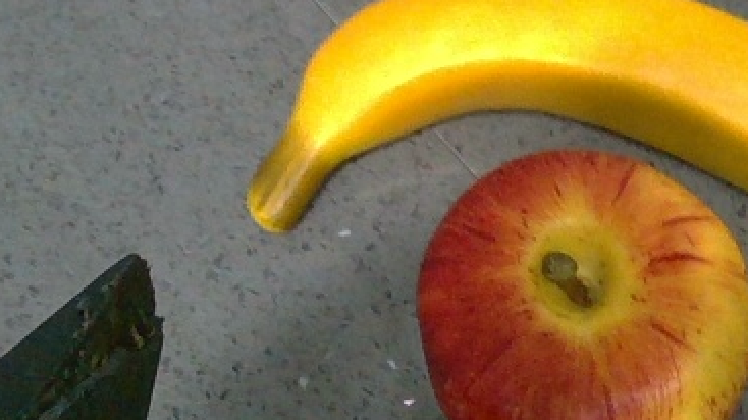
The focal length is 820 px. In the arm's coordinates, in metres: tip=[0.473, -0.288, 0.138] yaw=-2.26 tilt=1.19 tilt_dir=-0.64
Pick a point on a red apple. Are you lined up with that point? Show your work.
Red apple: at (588, 323)
Where the gripper would land if lowered vertically: (484, 402)
Gap right in the image ≈ 0.019 m
Gap up in the image ≈ 0.013 m
Image right, in the arm's axes = (cos(yaw), sin(yaw)) = (cos(-2.26), sin(-2.26)) = (-0.636, -0.772)
Image up, in the arm's axes = (-sin(yaw), cos(yaw)) = (0.772, -0.636)
Move = gap right × image right + gap up × image up = 0.019 × (-0.636, -0.772) + 0.013 × (0.772, -0.636) = (-0.002, -0.023) m
New position = tip + move = (0.473, -0.288) + (-0.002, -0.023) = (0.471, -0.311) m
Length of the move = √((-0.002)² + (-0.023)²) = 0.023 m
Lined up (within 0.02 m)? 0.023 ≥ 0.02, so no
